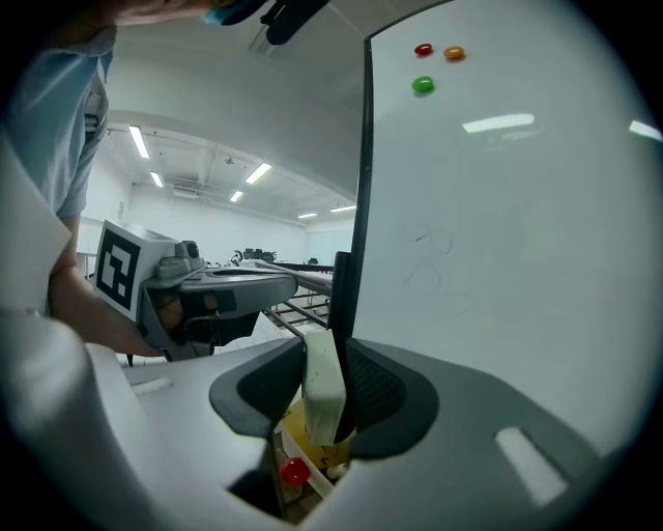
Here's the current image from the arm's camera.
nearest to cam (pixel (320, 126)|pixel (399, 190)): pixel (399, 190)
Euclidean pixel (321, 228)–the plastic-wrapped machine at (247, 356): not in view
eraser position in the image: (323, 386)
